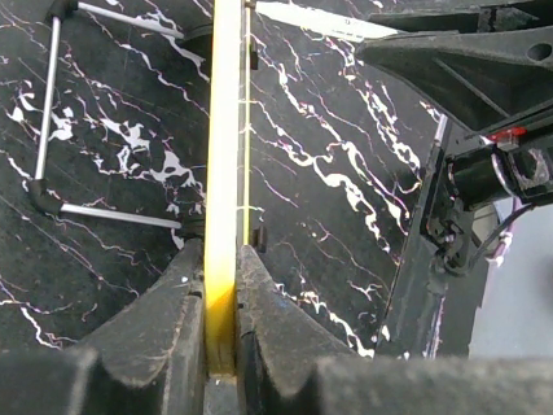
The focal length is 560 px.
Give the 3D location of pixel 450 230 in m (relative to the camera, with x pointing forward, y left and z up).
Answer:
(0.611, -0.182, -0.023)

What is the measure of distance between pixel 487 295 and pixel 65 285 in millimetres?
481

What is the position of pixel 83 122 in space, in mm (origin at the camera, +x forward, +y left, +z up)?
(362, 129, 57)

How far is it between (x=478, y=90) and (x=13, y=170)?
0.855ft

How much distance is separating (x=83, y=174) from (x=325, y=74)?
0.29 m

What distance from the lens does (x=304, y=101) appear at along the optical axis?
1.714ft

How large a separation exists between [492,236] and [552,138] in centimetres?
40.0

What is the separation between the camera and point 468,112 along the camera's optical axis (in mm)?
288

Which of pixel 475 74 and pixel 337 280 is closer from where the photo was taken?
pixel 475 74

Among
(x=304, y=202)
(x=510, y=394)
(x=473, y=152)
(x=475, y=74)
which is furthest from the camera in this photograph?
(x=473, y=152)

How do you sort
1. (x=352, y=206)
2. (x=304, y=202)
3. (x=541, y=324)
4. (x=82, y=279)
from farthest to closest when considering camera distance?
1. (x=541, y=324)
2. (x=352, y=206)
3. (x=304, y=202)
4. (x=82, y=279)

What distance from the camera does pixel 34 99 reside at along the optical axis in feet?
1.12

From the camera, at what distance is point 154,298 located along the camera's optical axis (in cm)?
10.0

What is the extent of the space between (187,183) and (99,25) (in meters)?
0.13

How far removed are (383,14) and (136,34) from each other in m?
0.21

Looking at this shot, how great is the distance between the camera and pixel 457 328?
585mm

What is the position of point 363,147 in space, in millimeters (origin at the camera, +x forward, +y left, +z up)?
(564, -85, 60)

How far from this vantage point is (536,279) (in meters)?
0.73

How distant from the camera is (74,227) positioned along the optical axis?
0.34 m

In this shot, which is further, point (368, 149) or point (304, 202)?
point (368, 149)

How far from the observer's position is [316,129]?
52.3cm

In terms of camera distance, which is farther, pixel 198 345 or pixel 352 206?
pixel 352 206

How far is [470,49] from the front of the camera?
25.1 centimetres
